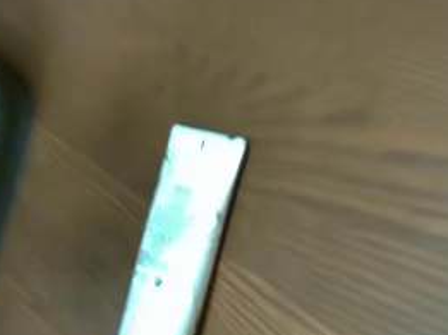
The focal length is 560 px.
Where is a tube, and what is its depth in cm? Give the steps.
Pixel: (170, 286)
Endpoints: (132, 279), (207, 298)
Apparent span = √((207 - 132)² + (298 - 279)²) = 77 px
Real span ≈ 5.2 cm
Depth = focal length · real span / apparent span = 560 · 5.2 / 77 = 37.8 cm
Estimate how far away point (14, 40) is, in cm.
60.9
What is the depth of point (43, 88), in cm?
55.6
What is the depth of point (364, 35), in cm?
30.8
